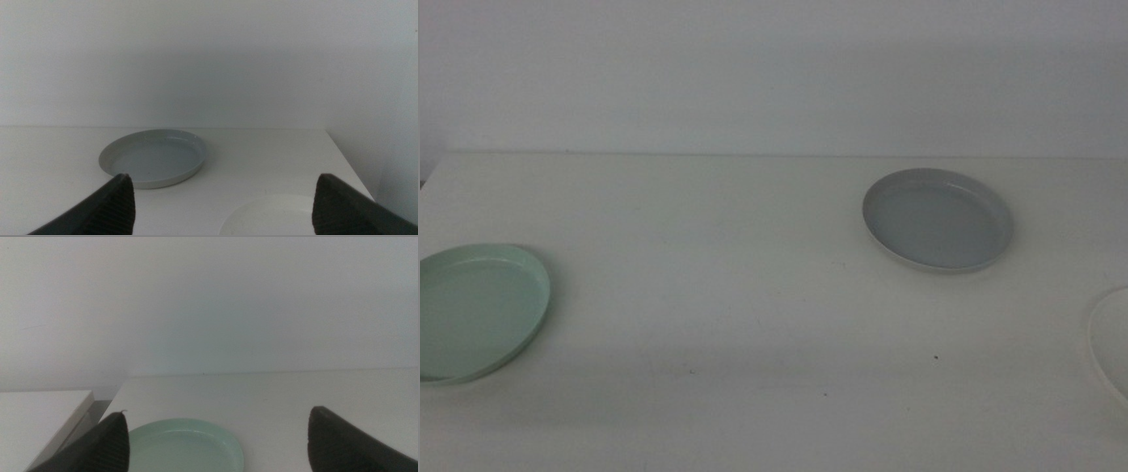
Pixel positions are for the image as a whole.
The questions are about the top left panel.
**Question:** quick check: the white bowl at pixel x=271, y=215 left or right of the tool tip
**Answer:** My answer: right.

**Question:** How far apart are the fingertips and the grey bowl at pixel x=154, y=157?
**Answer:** About 443 millimeters from the grey bowl at pixel x=154, y=157.

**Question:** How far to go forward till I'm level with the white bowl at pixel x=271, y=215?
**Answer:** Something like 228 millimeters.

